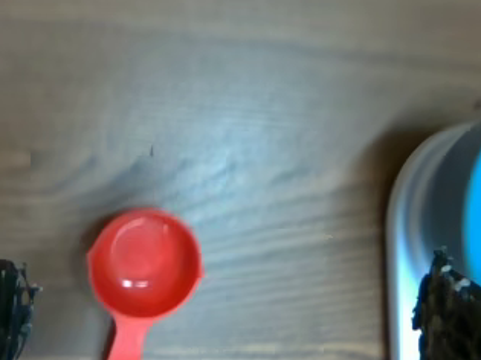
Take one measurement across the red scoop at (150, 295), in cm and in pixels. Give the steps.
Real size ≈ 5.3 cm
Endpoints: (100, 301), (191, 291)
Apparent size = √((191 − 100)² + (301 − 291)²) = 92 px
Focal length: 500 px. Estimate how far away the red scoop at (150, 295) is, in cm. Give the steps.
Depth = focal length × real size / apparent size = 500 × 5.3 / 92 = 28.8 cm
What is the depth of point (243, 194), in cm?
33.7
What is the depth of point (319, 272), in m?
0.342
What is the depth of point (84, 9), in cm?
32.8
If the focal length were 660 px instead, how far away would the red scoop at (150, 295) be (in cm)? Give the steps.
Depth = focal length × real size / apparent size = 660 × 5.3 / 92 = 38.0 cm
